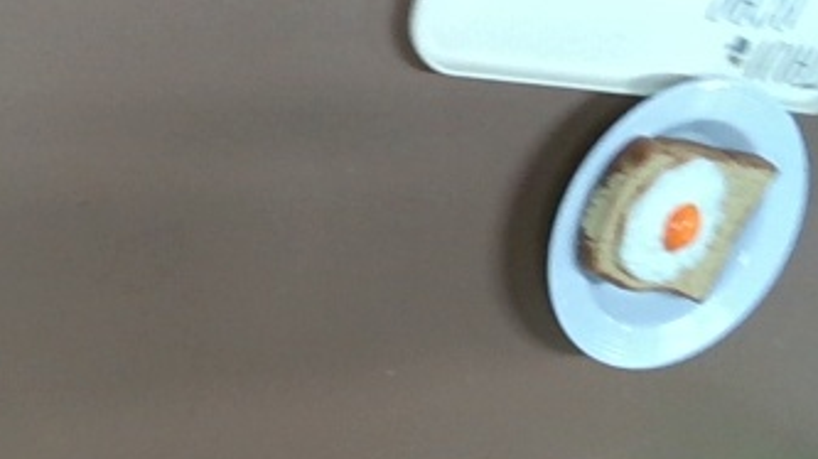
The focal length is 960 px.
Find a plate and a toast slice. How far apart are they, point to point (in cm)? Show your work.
Plate: pixel (630, 330), depth ≈ 68.4 cm
Toast slice: pixel (647, 158), depth ≈ 61.3 cm
Offset across the image ≈ 12.5 cm
Depth offset = 68.4 − 61.3 = 7.1 cm
Distance = √(offset across the image² + depth offset²) = √(12.5² + 7.1²) = 14.4 cm
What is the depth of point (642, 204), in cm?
62.0
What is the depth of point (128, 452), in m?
0.60
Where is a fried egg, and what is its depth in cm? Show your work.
Pixel: (674, 219)
Edge pixels: (643, 281), (704, 161)
Size in the image = √((704 − 643)² + (281 − 161)²) = 135 px
Real size ≈ 9.1 cm
Depth = focal length × real size / size in the image = 960 × 9.1 / 135 = 64.7 cm
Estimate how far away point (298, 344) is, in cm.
62.4
